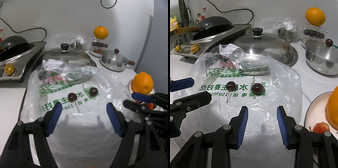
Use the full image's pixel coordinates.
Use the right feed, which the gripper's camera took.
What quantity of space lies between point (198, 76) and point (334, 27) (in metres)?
0.672

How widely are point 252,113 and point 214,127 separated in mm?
87

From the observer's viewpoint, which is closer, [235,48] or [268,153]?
[268,153]

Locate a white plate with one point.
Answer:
[312,110]

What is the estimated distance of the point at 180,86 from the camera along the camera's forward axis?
5.87 inches

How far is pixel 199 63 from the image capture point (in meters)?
0.239

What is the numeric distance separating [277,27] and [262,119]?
0.431m

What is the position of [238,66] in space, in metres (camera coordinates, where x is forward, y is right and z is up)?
(0.284, -0.046, 0.052)

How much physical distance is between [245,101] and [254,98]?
2.2 cm

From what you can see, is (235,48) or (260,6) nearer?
(235,48)

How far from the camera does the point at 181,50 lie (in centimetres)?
39.6

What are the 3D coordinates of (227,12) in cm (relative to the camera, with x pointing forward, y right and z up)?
(60.3, -21.2, 54.1)

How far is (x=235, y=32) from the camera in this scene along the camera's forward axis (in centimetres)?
42.9

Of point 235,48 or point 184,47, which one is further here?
point 184,47

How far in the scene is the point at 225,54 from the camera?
0.929 feet

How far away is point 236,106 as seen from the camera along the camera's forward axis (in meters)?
0.222

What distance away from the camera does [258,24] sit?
1.910 ft

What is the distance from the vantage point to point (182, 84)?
0.151 m
